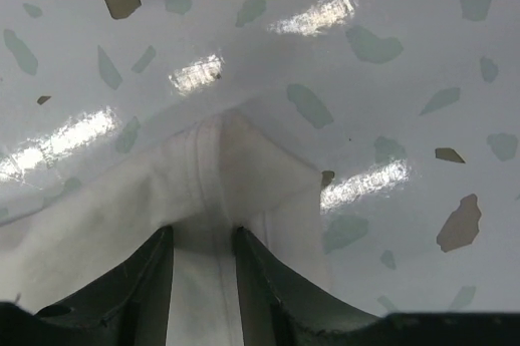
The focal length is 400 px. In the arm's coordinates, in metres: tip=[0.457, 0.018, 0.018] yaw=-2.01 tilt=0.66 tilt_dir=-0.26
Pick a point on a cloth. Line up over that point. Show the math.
Cloth: pixel (217, 178)
Where the gripper would land: (206, 230)
Error right in the picture: about 0.005 m
Error up in the picture: about 0.022 m
Picture right, in the arm's axes = (cos(yaw), sin(yaw)) = (cos(-2.01), sin(-2.01)) = (-0.425, -0.905)
Picture up, in the arm's axes = (-sin(yaw), cos(yaw)) = (0.905, -0.425)
Move = error right * picture right + error up * picture up = 0.005 * (-0.425, -0.905) + 0.022 * (0.905, -0.425) = (0.018, -0.014) m
New position = tip + move = (0.457, 0.018) + (0.018, -0.014) = (0.475, 0.004) m
Distance to move = sqrt(0.018^2 + (-0.014)^2) = 0.023 m
Lined up before the move (within 0.02 m)? 0.023 >= 0.02, so no
